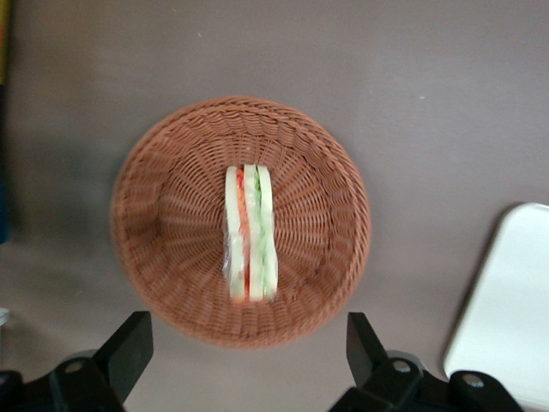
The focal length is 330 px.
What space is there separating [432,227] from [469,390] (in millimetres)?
354

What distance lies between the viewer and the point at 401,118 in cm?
38.9

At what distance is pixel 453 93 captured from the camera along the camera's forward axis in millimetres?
380

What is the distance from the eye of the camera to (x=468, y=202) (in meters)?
0.406

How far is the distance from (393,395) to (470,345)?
44.2 cm

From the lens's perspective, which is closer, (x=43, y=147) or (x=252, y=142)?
(x=252, y=142)

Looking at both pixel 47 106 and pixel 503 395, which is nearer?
pixel 503 395

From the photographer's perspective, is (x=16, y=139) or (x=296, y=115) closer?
(x=296, y=115)

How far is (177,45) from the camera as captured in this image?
0.383 m

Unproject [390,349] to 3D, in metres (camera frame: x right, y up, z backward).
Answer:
(0.156, -0.191, -0.454)

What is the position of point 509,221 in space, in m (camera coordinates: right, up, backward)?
(0.285, -0.013, -0.405)

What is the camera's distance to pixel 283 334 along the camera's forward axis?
39.9 cm

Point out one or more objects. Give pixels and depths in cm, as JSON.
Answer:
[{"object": "sandwich", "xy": [250, 233], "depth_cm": 32.7}, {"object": "tray", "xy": [515, 300], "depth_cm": 42.7}]

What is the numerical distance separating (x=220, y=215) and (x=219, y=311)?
124 millimetres

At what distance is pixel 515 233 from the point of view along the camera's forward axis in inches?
16.08

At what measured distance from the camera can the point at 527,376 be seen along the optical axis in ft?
1.479

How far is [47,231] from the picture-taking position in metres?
0.441

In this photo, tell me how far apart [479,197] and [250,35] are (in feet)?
1.095
